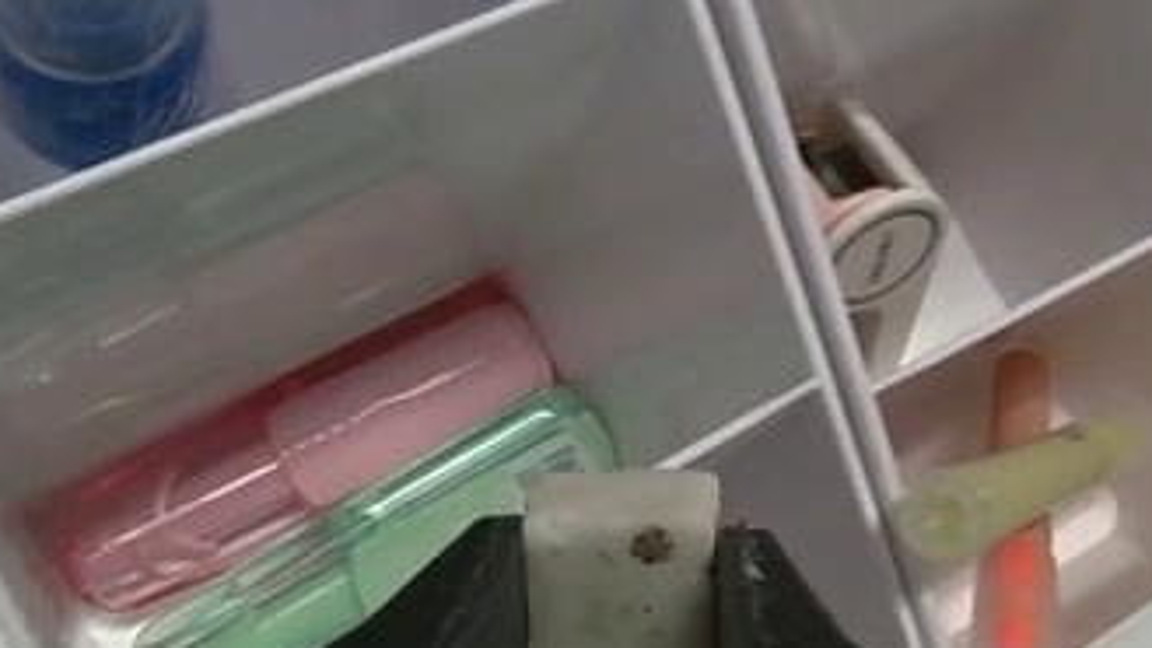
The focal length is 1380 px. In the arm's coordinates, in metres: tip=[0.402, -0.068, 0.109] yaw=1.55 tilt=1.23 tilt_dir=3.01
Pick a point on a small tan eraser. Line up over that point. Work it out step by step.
Small tan eraser: pixel (621, 537)
Going straight down, the gripper lands at: (620, 556)
Offset right in the picture ≈ -0.003 m
Offset up in the picture ≈ 0.000 m
Picture right, in the arm's axes = (cos(yaw), sin(yaw)) = (cos(1.55), sin(1.55)) = (0.021, 1.000)
Picture up, in the arm's axes = (-sin(yaw), cos(yaw)) = (-1.000, 0.021)
Move = offset right · picture right + offset up · picture up = -0.003 · (0.021, 1.000) + 0.000 · (-1.000, 0.021) = (0.000, -0.003) m
Goal = tip + move = (0.402, -0.068) + (0.000, -0.003) = (0.402, -0.071) m
Distance to move = √(0.000² + (-0.003)²) = 0.003 m
Already lined up (within 0.02 m)? 0.003 < 0.02, so yes
